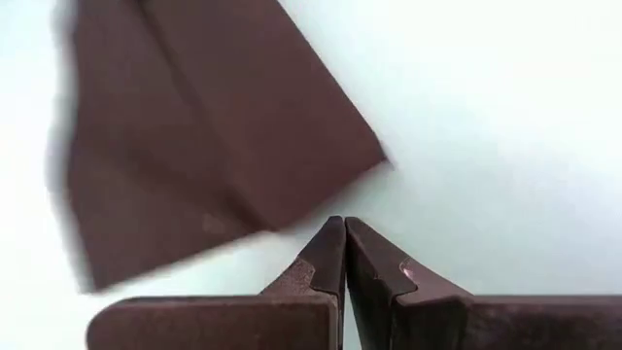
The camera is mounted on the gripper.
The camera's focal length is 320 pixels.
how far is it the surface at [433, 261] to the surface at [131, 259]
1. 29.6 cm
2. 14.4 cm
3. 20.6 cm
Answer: 2
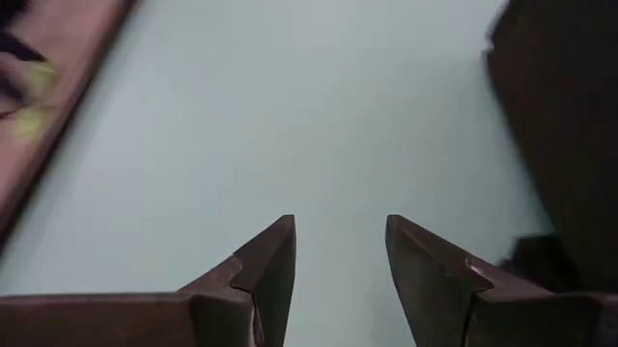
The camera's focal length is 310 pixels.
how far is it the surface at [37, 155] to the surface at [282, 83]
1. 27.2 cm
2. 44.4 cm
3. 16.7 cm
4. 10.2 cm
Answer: 1
